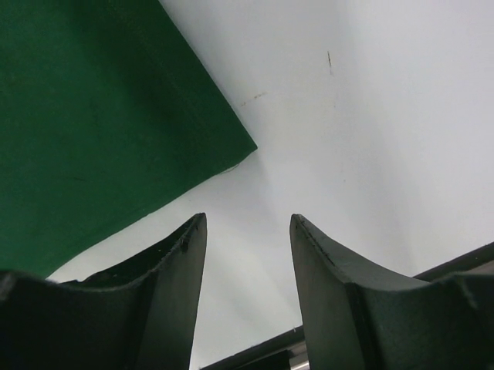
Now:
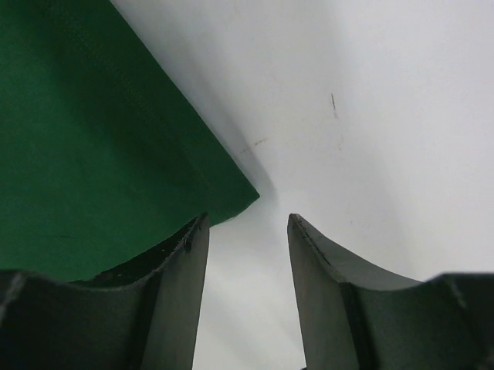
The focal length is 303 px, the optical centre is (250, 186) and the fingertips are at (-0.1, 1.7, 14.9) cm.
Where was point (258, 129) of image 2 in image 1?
[258, 83]
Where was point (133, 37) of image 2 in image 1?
out of view
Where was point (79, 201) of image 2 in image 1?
[92, 145]
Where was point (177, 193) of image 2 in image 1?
[180, 141]
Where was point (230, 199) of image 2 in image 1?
[229, 149]
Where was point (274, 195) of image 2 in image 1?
[271, 147]
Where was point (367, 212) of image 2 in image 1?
[359, 171]
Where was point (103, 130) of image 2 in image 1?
[115, 77]
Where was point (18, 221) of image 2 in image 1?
[35, 162]
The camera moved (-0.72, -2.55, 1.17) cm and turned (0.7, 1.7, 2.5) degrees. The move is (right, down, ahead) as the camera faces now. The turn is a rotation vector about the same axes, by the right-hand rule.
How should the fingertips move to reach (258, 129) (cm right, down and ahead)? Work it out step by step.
In image 1: (258, 83)
Lens distortion: small
With the camera's turn undone = (258, 83) rotated by (-0.7, -1.7, -2.5) degrees = (245, 87)
Parallax in y = 87 - 129 = -42 px
Pixels from centre = 87 - 186 = -99 px
Depth = (focal length * move down - pixels from centre * move ahead) / parallax = (303 * (-2.55) - (-99) * 1.17) / (-42) = (-772.65 - (-115.83)) / (-42) = -656.82 / (-42) = 15.6 cm
Right of the camera = (x - centre x) * depth / focal length = (258 - 250) * 15.6 / 303 = 0.4 cm
Down from the camera = (y - centre y) * depth / focal length = (129 - 186) * 15.6 / 303 = -2.9 cm
From the fingertips = (right, down, depth) - fingertips = (0.4, -2.9, 15.6) - (-0.1, 1.7, 14.9) = (0.5, -4.6, 0.7) cm
Would the fingertips close on that exact spot? no
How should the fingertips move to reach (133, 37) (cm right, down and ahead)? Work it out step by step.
In image 1: out of view, so can't triangulate
Depth by eye ~ 13.0 cm
Right of the camera = (x - centre x) * depth / focal length = (133 - 250) * 13.0 / 303 = -5.0 cm
Down from the camera = (y - centre y) * depth / focal length = (37 - 186) * 13.0 / 303 = -6.4 cm
From the fingertips = (right, down, depth) - fingertips = (-5.0, -6.4, 13.0) - (-0.1, 1.7, 14.9) = (-4.9, -8.1, -1.9) cm
Would the fingertips close on that exact spot? no
